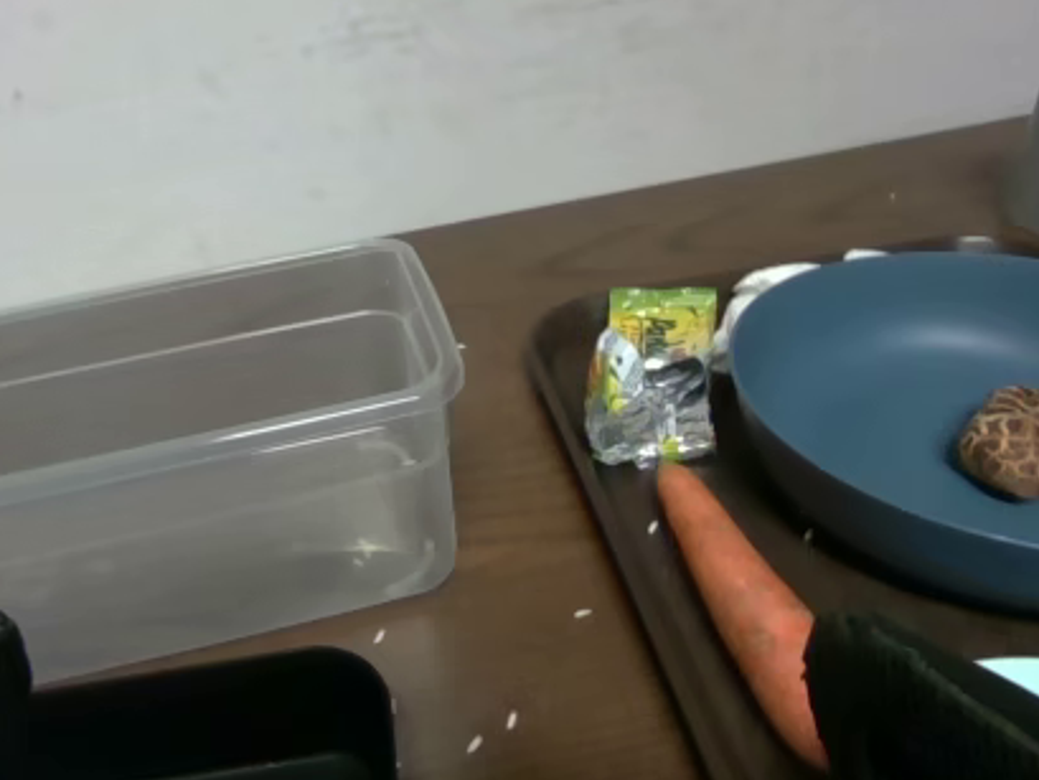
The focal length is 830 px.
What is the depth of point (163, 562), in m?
0.28
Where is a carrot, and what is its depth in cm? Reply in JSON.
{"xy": [760, 616], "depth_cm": 26.0}
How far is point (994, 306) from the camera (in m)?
0.38
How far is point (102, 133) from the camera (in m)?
0.56
